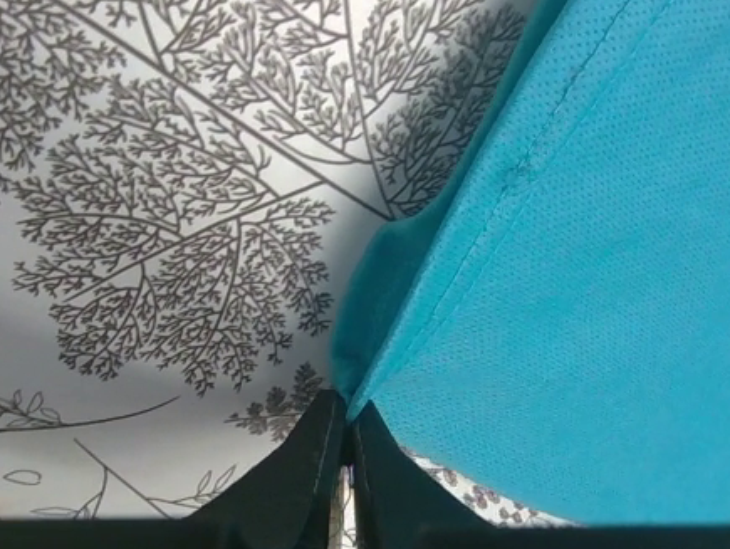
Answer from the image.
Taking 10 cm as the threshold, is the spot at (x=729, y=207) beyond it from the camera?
Yes.
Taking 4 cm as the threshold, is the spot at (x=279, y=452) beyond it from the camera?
Yes.
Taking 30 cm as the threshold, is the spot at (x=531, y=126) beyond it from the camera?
No.
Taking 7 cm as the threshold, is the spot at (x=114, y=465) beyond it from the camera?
Yes.
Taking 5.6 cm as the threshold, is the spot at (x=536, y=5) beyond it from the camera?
Yes.
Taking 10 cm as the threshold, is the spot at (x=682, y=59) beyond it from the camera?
Yes.
